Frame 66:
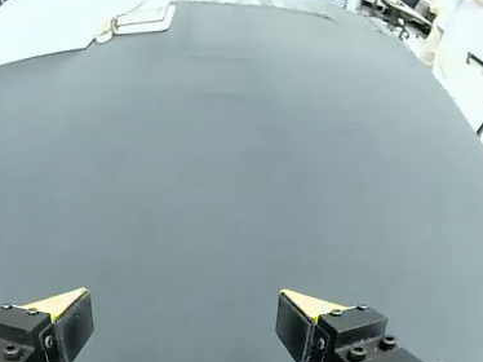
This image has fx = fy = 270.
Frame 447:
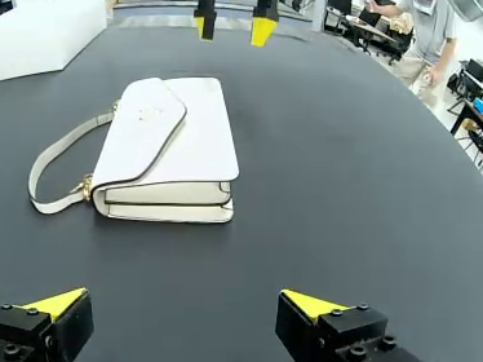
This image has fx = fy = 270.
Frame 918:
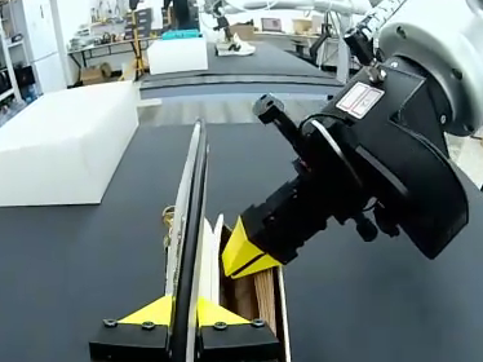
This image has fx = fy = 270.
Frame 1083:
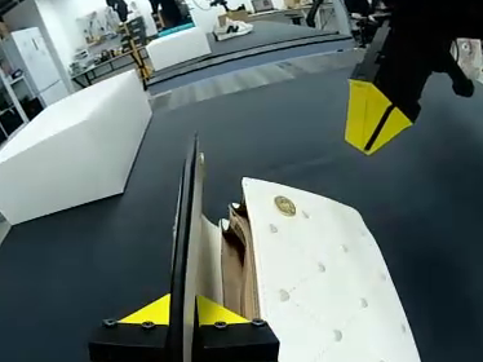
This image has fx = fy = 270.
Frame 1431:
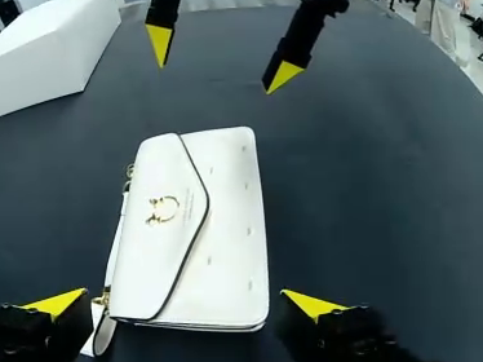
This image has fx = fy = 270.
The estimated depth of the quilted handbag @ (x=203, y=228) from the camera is 9 inches.
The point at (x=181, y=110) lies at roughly 16 inches from the camera.
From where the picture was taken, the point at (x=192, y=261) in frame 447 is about 9 inches away.
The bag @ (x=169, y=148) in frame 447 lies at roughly 10 inches from the camera.
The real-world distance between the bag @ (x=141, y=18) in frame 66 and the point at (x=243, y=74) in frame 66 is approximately 16 inches.
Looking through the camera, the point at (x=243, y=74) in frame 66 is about 19 inches away.
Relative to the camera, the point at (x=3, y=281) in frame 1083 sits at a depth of 12 inches.
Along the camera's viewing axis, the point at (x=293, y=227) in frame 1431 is 12 inches out.
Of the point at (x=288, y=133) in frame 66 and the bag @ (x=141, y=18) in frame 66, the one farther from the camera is the bag @ (x=141, y=18) in frame 66.
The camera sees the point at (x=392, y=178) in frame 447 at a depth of 16 inches.
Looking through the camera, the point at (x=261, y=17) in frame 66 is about 28 inches away.
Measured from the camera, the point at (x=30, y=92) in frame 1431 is 16 inches away.
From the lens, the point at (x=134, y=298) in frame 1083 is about 11 inches away.
